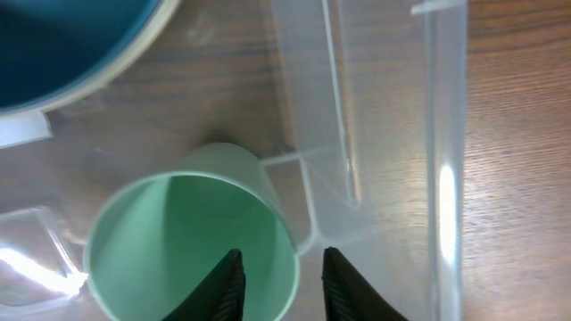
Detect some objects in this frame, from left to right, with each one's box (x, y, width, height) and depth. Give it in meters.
1. clear plastic bin: [0, 0, 467, 321], 0.188 m
2. dark blue bowl: [0, 0, 170, 114], 0.133 m

